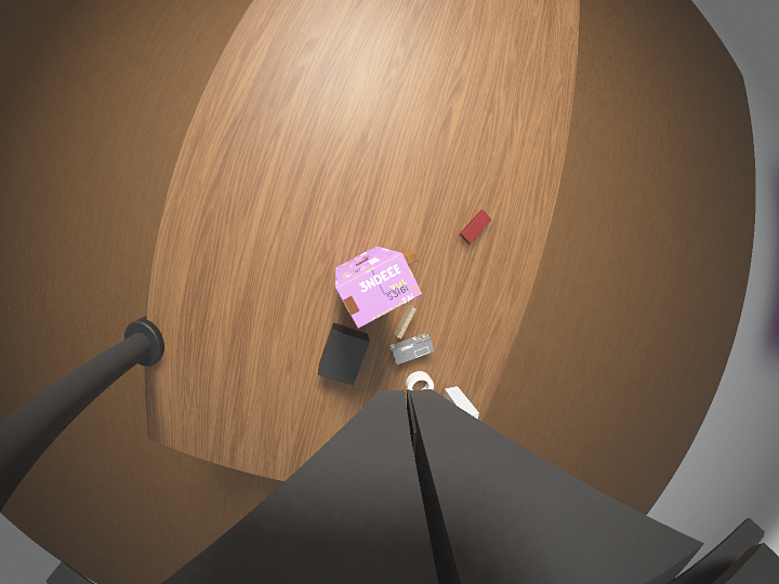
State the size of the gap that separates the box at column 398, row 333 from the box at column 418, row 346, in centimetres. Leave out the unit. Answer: 1.4
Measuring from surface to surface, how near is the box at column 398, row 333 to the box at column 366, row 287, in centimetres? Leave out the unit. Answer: 6.6
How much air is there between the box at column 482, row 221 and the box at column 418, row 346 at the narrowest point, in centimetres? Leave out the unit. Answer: 17.5
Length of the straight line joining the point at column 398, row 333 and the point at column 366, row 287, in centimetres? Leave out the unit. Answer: 22.1
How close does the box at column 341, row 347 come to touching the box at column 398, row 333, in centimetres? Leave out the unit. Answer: 4.7
